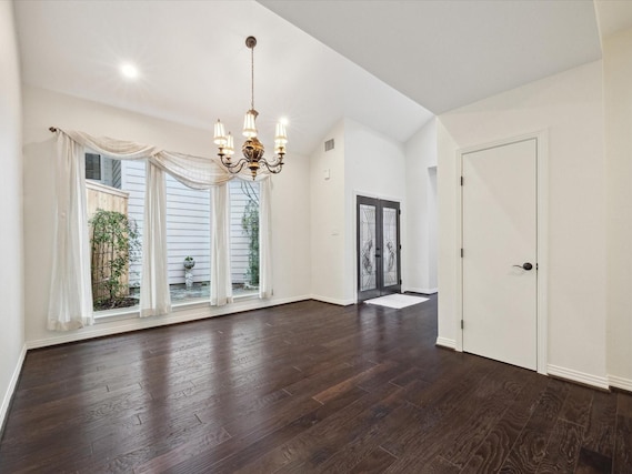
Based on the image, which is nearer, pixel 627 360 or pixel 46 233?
pixel 627 360

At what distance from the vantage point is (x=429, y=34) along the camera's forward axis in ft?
6.73

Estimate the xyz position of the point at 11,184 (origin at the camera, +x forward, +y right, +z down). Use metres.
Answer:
(2.55, -2.71, -0.46)

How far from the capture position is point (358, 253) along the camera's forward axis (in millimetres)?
5844

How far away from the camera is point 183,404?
2.18m

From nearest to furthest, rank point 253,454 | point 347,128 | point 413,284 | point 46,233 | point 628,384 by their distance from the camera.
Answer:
point 253,454
point 628,384
point 46,233
point 347,128
point 413,284

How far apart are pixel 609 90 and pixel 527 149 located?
0.68 m

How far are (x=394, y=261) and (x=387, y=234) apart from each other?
684 mm

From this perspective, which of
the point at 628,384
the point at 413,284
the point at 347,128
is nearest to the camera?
the point at 628,384

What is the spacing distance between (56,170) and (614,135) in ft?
18.3

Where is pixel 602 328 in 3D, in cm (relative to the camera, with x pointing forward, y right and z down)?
(245, 232, 74)

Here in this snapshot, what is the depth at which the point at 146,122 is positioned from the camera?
4.12 m

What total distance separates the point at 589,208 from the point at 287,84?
3.93 meters

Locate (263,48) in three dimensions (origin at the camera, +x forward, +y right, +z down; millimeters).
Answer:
(3778, -679, -2436)

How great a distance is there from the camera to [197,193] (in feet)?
17.3

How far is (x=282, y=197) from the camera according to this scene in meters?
5.70

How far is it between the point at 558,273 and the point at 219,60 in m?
4.42

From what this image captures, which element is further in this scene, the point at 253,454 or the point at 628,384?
the point at 628,384

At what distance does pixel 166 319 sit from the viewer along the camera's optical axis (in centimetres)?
426

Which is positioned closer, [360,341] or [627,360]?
[627,360]

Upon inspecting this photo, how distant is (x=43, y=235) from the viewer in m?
3.31

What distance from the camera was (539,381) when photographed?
2572 mm

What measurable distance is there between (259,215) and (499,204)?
3.76 meters
